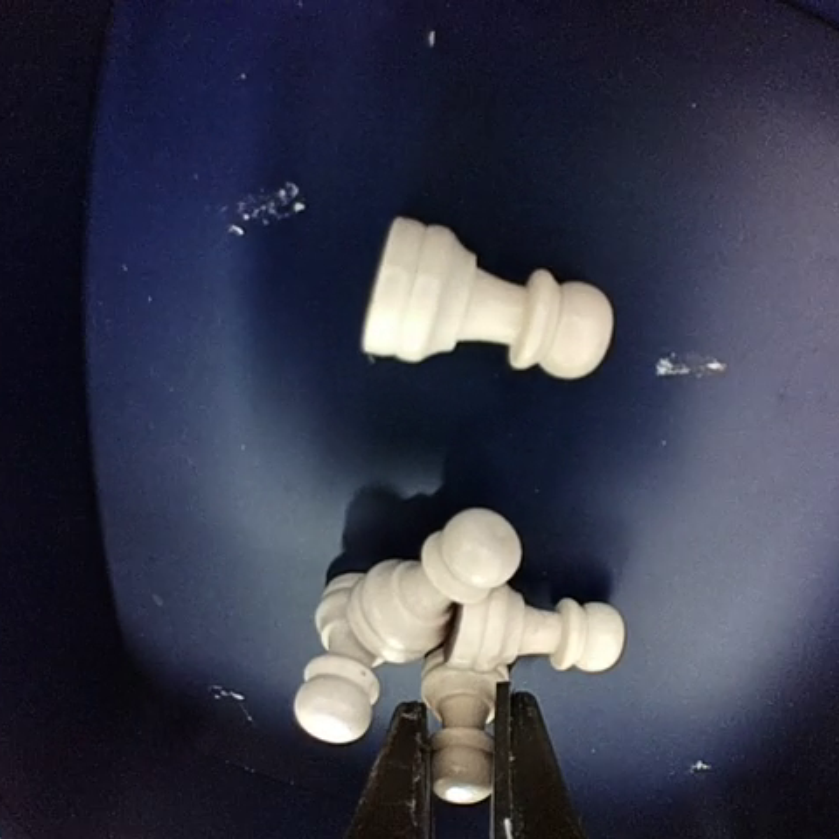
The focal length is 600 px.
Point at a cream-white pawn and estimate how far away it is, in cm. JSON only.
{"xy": [401, 607], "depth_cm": 8.3}
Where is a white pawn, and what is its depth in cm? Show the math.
Location: (436, 301)
Edge pixels: (374, 283), (610, 338)
Size in the image = √((610 − 374)² + (338 − 283)²) = 242 px
Physical size ≈ 2.7 cm
Distance = focal length × physical size / size in the image = 600 × 2.7 / 242 = 6.7 cm
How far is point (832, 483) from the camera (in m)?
0.082
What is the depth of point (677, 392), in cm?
7.8
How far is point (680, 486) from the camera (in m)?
0.084
